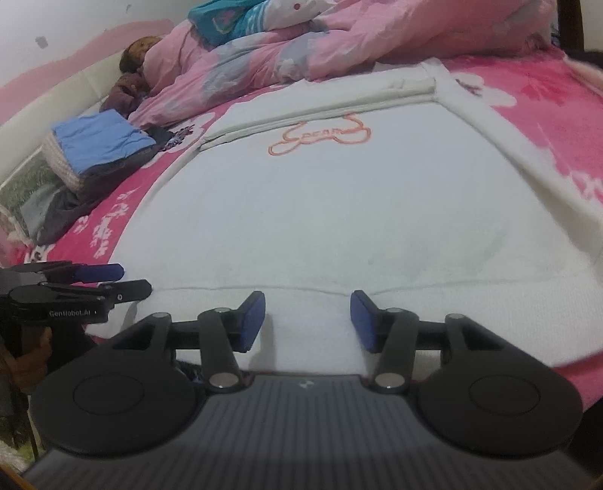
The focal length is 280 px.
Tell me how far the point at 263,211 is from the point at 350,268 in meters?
0.114

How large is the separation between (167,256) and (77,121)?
0.655 m

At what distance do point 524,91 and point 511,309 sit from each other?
43.8 centimetres

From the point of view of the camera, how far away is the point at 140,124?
68.9 centimetres

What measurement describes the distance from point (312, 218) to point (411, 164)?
110mm

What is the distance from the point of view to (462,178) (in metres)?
0.212

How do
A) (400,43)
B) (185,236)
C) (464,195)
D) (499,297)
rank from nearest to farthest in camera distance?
(499,297) → (464,195) → (185,236) → (400,43)

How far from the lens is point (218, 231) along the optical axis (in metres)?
0.265

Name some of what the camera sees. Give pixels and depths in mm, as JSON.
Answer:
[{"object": "sweatshirt", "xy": [339, 211], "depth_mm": 231}]

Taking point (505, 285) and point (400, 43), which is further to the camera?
point (400, 43)

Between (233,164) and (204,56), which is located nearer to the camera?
(233,164)

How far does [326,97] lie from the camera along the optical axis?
17.39 inches

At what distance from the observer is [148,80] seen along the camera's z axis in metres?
0.918

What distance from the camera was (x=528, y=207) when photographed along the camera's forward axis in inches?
6.47

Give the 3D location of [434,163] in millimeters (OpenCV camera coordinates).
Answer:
(121, -66, 241)

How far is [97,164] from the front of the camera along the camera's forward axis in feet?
1.591

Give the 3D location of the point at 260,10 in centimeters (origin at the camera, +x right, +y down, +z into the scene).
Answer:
(-14.5, -71.3, 68.0)

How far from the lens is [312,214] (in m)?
0.241
